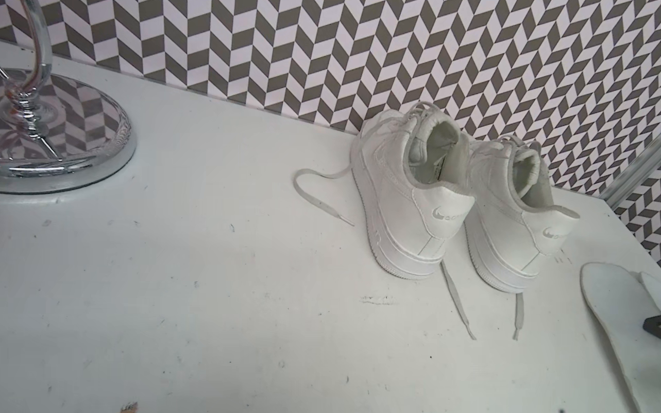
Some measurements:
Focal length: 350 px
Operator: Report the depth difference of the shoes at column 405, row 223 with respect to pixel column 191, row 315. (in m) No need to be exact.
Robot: The shoes at column 405, row 223 is 0.06 meters farther back.
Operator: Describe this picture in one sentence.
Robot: A pair of white sneakers sits on a scuffed white surface against a grey-and-white patterned wall, with a shiny chrome base on the left and a pale flat object at the right edge.
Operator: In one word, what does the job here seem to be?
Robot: Tidying
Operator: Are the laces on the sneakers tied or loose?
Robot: Loose, with ends trailing
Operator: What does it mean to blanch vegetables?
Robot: Boil briefly, then chill in ice water
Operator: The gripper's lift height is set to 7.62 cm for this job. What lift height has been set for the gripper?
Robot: The lift height is set to 7.62 cm.
